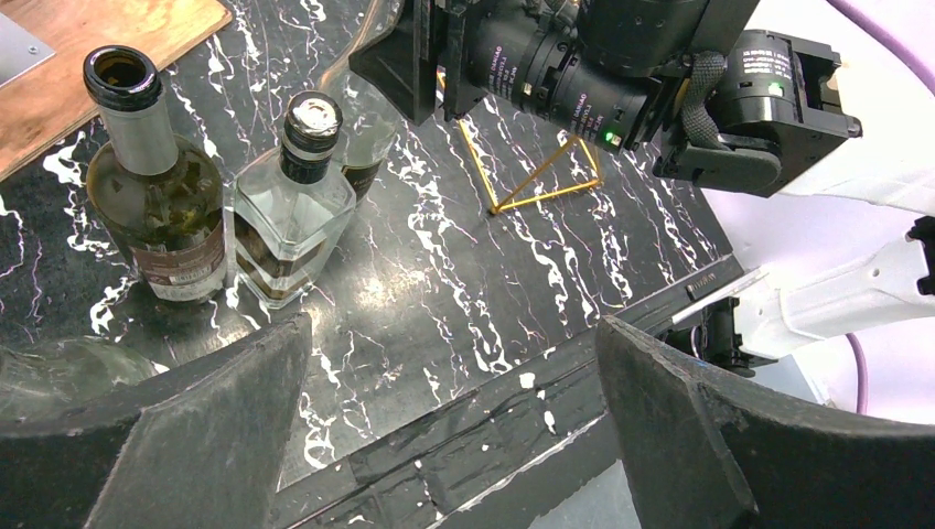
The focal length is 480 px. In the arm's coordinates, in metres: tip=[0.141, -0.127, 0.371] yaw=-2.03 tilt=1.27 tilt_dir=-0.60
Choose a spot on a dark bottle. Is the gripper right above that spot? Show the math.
Dark bottle: pixel (153, 179)
Going straight down, the gripper lands at: (301, 410)
Offset right in the picture ≈ -0.118 m
Offset up in the picture ≈ 0.104 m
Picture right, in the arm's axes = (cos(yaw), sin(yaw)) = (cos(-2.03), sin(-2.03)) = (-0.443, -0.896)
Picture up, in the arm's axes = (-sin(yaw), cos(yaw)) = (0.896, -0.443)
Move = offset right × picture right + offset up × picture up = -0.118 × (-0.443, -0.896) + 0.104 × (0.896, -0.443) = (0.145, 0.060) m
Goal = tip + move = (0.141, -0.127) + (0.145, 0.060) = (0.286, -0.067) m
Distance to move = √(0.145² + 0.060²) = 0.157 m
Lined up (within 0.02 m)? 0.157 ≥ 0.02, so no
